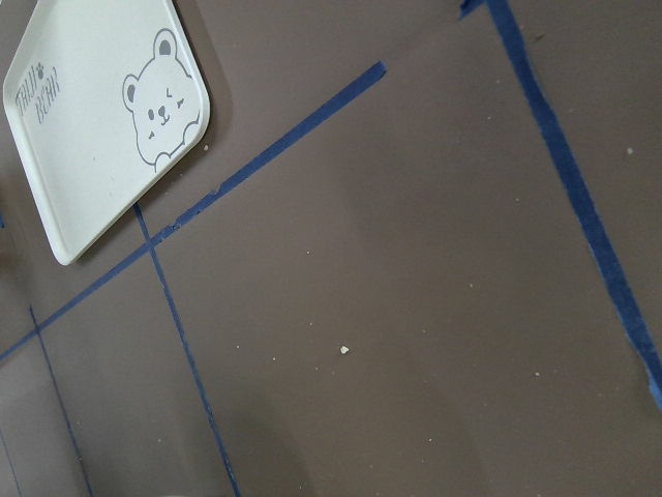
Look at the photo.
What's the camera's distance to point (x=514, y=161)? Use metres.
0.26 m

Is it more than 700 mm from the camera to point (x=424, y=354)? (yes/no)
no

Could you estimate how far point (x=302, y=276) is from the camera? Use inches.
15 in

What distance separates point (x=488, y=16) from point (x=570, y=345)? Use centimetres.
18 cm

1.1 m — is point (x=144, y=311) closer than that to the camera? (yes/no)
yes

